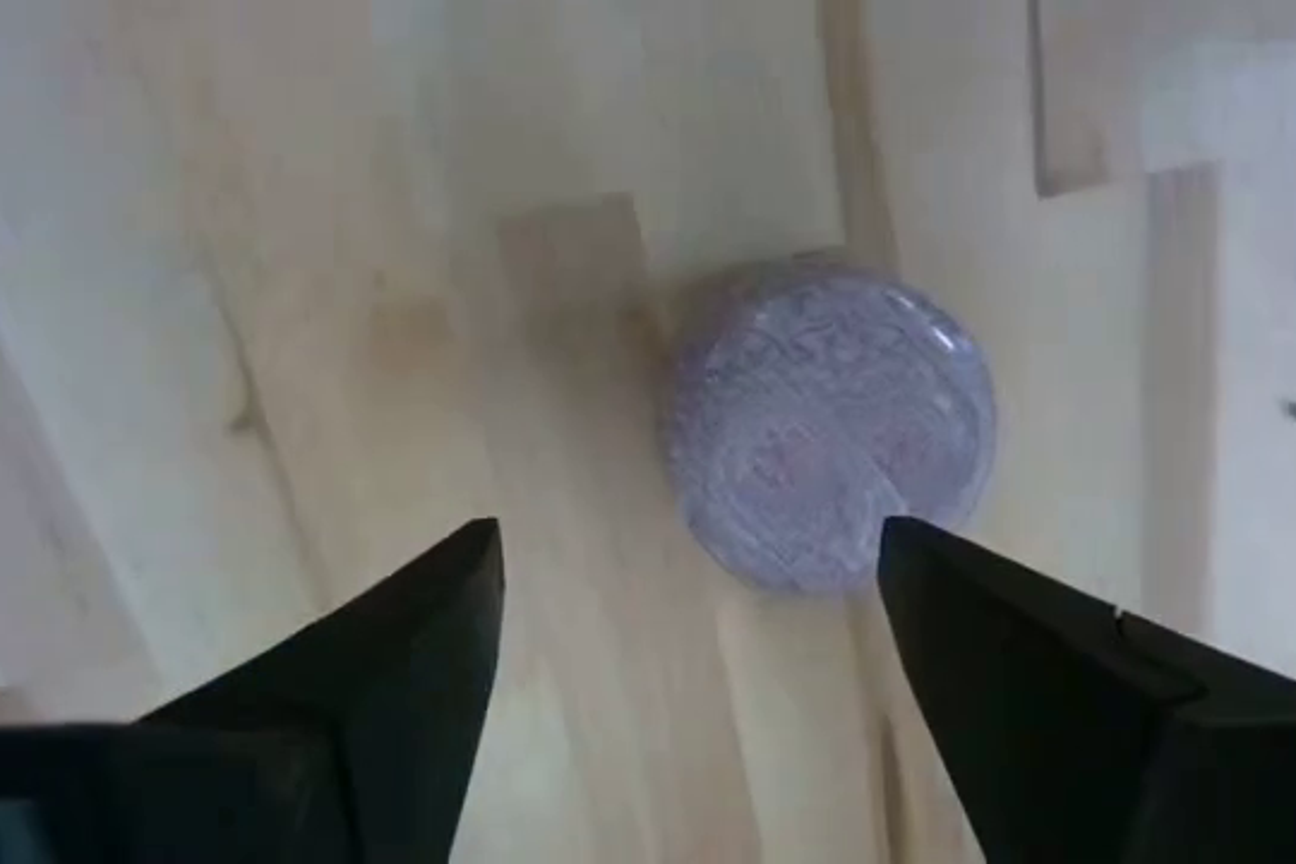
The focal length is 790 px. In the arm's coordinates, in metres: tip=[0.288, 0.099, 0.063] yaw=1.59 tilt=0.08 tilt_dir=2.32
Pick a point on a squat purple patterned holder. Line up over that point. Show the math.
Squat purple patterned holder: at (826, 430)
Spot straight below the gripper: (682, 478)
Offset right in the image: about 0.026 m
Offset up in the image: about 0.008 m
Image right, in the arm's axes = (cos(yaw), sin(yaw)) = (cos(1.59), sin(1.59)) = (-0.019, 1.000)
Image up, in the arm's axes = (-sin(yaw), cos(yaw)) = (-1.000, -0.019)
Move = offset right * image right + offset up * image up = 0.026 * (-0.019, 1.000) + 0.008 * (-1.000, -0.019) = (-0.008, 0.026) m
Target = tip + move = (0.288, 0.099) + (-0.008, 0.026) = (0.280, 0.125) m
Length of the move = sqrt((-0.008)^2 + 0.026^2) = 0.027 m
Lined up already (within 0.02 m)? 0.027 >= 0.02, so no
